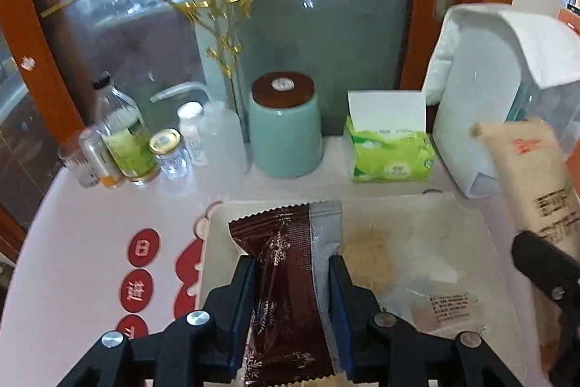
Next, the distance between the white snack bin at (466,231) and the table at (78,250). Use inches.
Approximately 22.4 in.

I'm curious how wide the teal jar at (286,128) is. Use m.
Approximately 0.101 m.

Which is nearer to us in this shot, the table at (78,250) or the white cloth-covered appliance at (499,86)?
The white cloth-covered appliance.

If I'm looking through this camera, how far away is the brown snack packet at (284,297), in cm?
Approximately 10.7 cm.

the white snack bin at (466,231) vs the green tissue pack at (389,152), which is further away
The green tissue pack.

